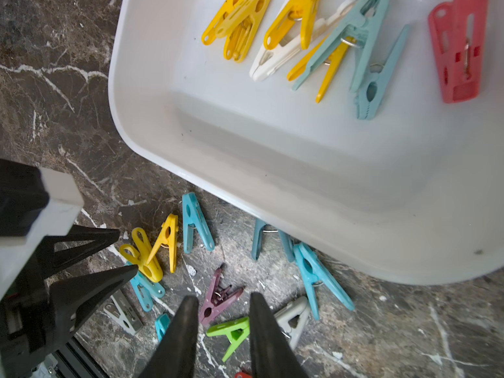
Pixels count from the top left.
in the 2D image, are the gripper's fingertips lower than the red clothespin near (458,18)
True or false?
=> True
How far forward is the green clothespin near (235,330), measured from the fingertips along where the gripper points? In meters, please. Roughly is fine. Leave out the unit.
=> 0.06
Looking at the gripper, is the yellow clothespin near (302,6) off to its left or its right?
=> right
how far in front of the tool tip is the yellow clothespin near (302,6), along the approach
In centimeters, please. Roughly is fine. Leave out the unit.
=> 12
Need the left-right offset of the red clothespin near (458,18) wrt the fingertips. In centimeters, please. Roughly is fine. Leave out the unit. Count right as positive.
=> 12
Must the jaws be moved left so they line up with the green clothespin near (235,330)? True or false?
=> False
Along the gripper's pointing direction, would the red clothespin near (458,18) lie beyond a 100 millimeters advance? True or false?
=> False
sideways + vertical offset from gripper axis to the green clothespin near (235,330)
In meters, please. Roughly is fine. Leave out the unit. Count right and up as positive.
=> (0.01, -0.12)
